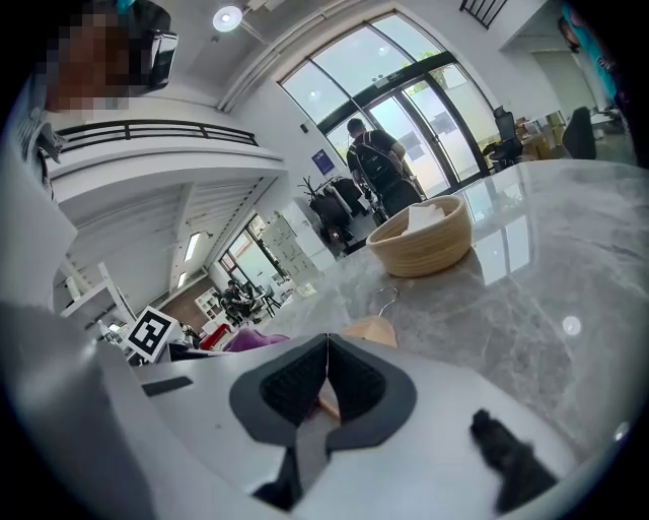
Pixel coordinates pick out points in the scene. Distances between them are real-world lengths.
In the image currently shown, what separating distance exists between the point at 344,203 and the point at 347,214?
20.8 centimetres

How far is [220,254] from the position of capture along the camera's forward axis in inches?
193.97

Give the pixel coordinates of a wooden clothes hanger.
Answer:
(381, 331)

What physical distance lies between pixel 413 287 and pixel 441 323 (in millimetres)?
98

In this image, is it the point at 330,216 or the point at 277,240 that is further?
the point at 277,240

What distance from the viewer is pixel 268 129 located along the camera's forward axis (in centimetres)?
276.6

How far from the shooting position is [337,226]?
101.13 inches

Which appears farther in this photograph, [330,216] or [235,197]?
[235,197]

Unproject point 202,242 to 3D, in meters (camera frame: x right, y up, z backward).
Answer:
(-3.721, 0.505, -3.801)

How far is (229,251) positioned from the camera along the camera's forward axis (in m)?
5.101

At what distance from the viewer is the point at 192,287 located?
4.433 metres

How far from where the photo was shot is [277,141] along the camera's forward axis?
2855mm

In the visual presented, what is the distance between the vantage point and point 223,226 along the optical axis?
413.6cm

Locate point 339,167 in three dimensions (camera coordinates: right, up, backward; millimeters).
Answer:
(227, 1833, -2783)

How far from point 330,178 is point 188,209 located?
2.675m

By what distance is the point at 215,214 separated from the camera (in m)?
3.166

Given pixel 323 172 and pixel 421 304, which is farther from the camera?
pixel 323 172

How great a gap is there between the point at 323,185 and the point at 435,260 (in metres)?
3.032
